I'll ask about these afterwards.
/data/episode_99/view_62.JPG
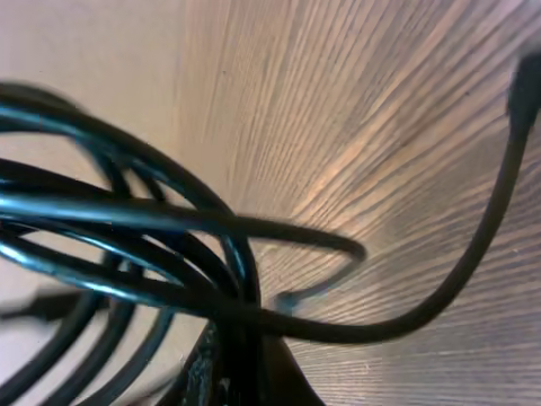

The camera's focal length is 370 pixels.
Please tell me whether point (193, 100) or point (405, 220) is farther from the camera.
point (193, 100)
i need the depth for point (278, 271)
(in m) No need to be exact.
0.37
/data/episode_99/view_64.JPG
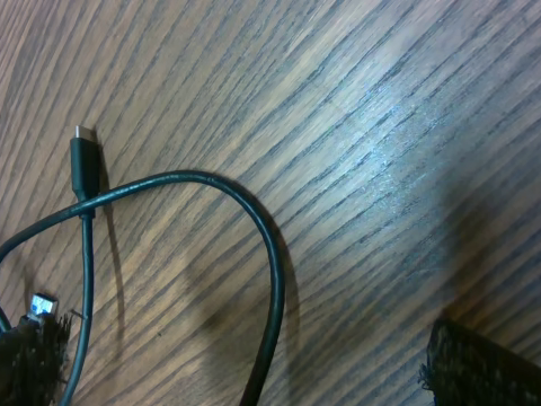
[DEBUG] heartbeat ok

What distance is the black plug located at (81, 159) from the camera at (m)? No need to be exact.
0.15
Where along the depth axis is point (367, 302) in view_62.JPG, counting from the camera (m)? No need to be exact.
0.25
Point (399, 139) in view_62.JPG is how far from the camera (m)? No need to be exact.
0.20
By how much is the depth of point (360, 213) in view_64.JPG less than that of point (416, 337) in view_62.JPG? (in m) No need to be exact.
0.10
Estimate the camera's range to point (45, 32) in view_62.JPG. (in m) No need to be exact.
0.49
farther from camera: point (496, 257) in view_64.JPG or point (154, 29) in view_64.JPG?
point (154, 29) in view_64.JPG
